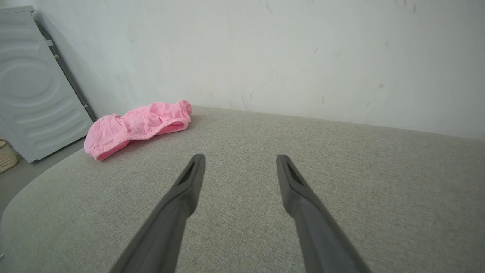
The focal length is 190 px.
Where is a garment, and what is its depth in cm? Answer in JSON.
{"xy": [132, 126], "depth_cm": 39.2}
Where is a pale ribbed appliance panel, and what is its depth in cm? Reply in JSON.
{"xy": [33, 87], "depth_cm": 120.0}
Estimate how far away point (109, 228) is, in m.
0.234
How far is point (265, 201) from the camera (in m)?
0.220
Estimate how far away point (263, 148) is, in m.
0.310
